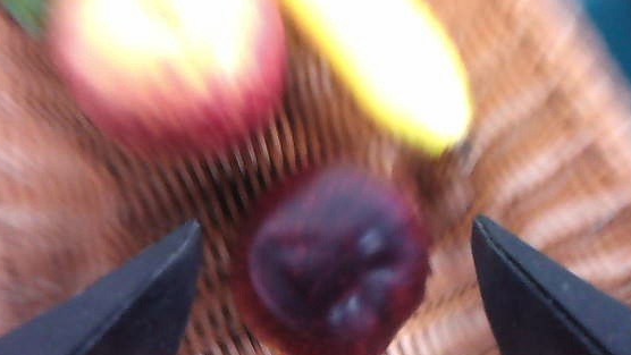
Planning a pinch grasp on the plum: how wide is it?
Options: 0.052 m | 0.089 m
0.052 m
Length of the straight line joining the plum at column 337, row 279 and the red-orange fruit at column 165, row 35?
Options: 0.031 m | 0.139 m | 0.084 m | 0.051 m
0.084 m
what is distance of the red-orange fruit to the camera
Options: 0.308 m | 0.150 m
0.150 m
